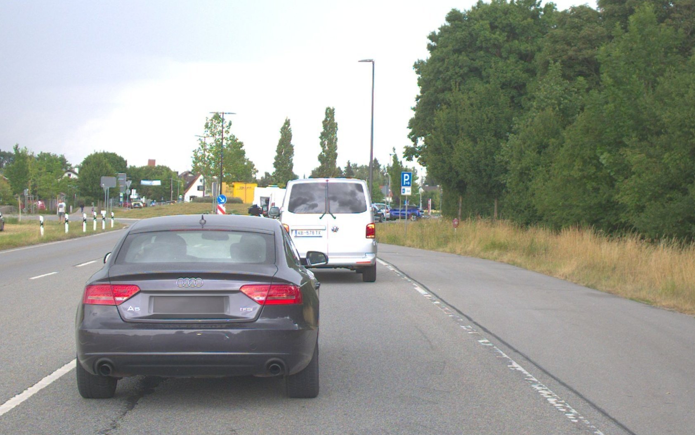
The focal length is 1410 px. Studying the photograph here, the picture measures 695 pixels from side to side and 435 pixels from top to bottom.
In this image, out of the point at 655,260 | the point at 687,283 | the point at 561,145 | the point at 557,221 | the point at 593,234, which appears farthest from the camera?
the point at 561,145

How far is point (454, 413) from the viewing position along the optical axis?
10274 mm

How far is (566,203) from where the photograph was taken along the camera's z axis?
150 feet

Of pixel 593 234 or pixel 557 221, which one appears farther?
pixel 557 221

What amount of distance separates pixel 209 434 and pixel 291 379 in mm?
863

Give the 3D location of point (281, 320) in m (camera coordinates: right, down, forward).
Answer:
(-0.45, 0.71, 9.79)

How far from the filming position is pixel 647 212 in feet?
136

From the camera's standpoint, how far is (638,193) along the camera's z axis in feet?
136

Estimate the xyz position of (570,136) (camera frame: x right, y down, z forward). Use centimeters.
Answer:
(875, -313, 5552)

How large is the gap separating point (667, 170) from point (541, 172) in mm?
14610

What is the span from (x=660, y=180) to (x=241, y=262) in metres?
31.2

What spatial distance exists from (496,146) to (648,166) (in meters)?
23.5

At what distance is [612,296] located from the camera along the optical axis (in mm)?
25268

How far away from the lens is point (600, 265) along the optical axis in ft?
106

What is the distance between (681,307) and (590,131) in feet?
84.4

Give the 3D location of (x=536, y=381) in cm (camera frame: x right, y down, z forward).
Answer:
(161, 139, 1208)

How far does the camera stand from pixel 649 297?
2587cm

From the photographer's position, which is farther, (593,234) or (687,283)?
(593,234)

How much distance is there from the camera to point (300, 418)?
9976mm

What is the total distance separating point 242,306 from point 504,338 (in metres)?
6.59

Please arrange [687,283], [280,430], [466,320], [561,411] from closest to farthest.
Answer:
[280,430] < [561,411] < [466,320] < [687,283]

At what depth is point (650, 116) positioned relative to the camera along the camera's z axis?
142 feet

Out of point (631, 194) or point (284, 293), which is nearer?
point (284, 293)
